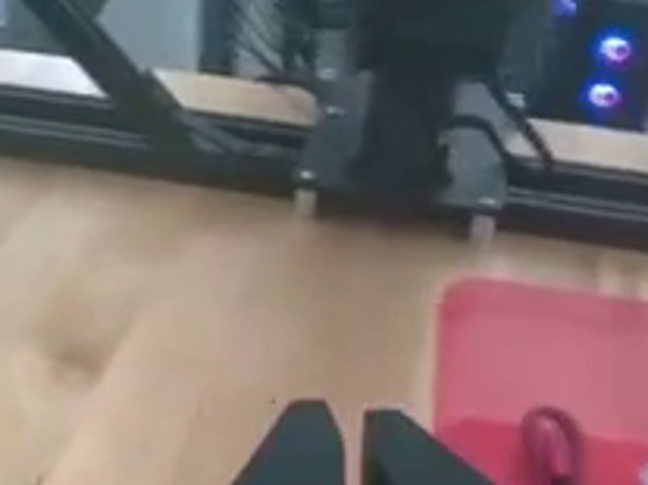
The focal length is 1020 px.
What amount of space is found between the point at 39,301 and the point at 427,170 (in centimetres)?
24.6

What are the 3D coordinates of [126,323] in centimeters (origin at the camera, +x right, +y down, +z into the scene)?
(-10.1, 4.2, 50.7)

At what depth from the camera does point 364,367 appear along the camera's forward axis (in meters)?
0.490

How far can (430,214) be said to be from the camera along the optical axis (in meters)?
0.628

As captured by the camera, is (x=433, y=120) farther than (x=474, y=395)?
Yes

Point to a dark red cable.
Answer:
(555, 449)

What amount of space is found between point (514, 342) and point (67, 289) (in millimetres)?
236

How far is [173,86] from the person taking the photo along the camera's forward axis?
79.5cm

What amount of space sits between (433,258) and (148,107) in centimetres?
20.4

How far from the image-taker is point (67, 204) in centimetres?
61.5

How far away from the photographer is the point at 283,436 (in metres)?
0.095

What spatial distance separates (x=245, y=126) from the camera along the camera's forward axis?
686mm

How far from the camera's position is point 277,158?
0.647m

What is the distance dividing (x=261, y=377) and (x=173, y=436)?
0.201ft

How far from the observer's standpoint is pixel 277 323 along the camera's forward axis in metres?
0.519

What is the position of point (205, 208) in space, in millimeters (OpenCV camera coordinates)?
(-75, -21, 627)
